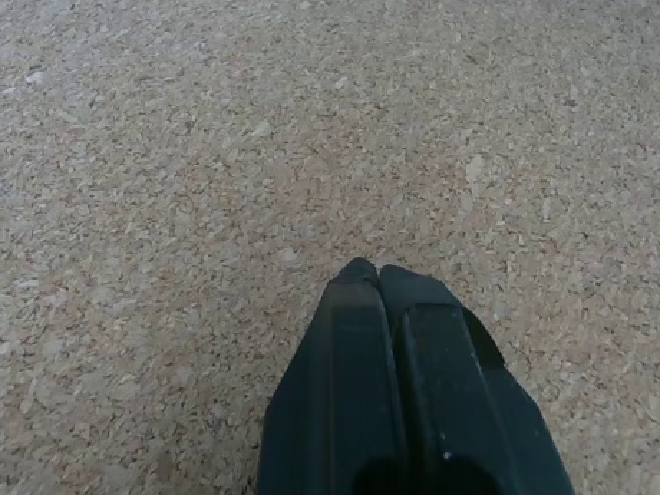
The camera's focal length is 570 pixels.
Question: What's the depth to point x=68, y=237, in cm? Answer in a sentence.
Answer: Point x=68, y=237 is at a depth of 11.7 centimetres.

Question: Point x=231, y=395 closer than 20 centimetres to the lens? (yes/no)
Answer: yes

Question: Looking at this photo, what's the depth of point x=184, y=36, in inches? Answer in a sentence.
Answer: In this image, the depth of point x=184, y=36 is roughly 6.2 inches.

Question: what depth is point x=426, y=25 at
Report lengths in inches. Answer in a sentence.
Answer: The depth of point x=426, y=25 is 6.4 inches.

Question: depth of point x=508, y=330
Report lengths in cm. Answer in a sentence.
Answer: The camera is separated from point x=508, y=330 by 10.6 centimetres.

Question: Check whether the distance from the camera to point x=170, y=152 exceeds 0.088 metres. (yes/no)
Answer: yes

